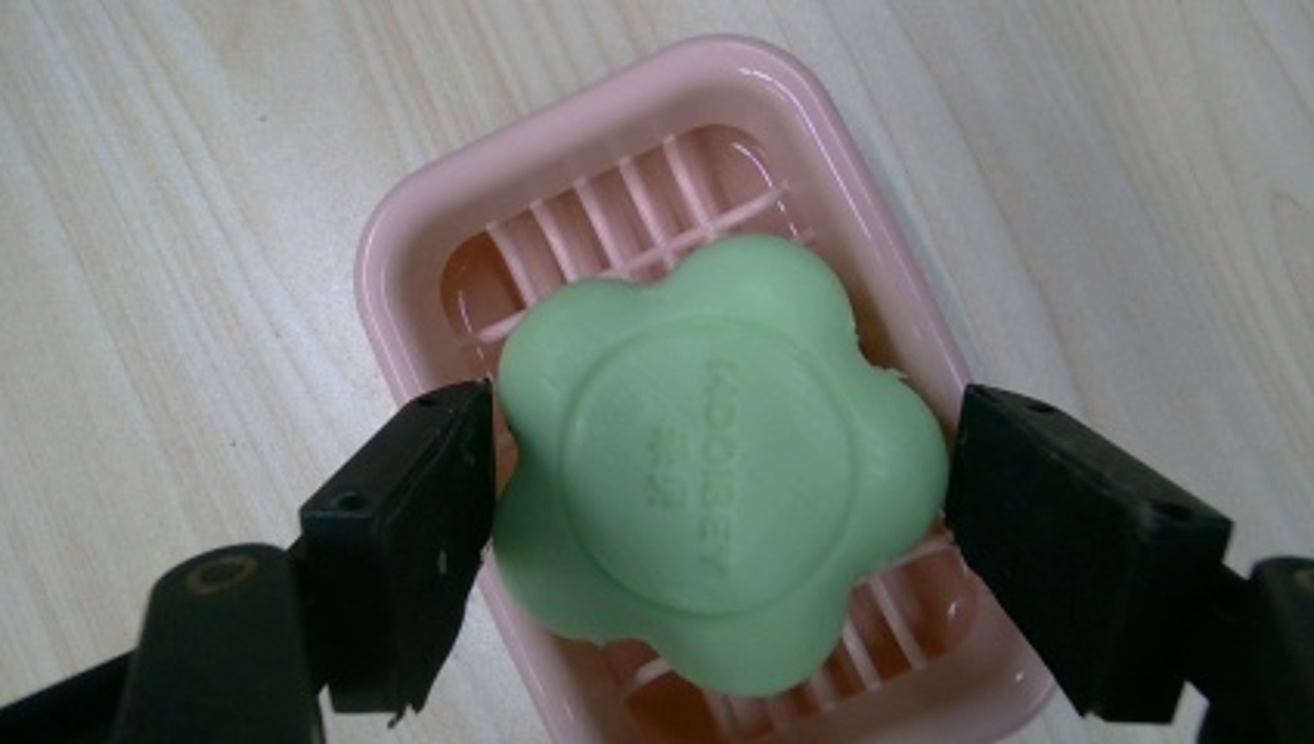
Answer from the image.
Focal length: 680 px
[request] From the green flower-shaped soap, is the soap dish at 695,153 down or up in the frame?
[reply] Up.
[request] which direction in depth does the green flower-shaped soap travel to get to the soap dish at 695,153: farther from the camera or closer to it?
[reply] Farther.
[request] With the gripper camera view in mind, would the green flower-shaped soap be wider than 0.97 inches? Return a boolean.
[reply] True
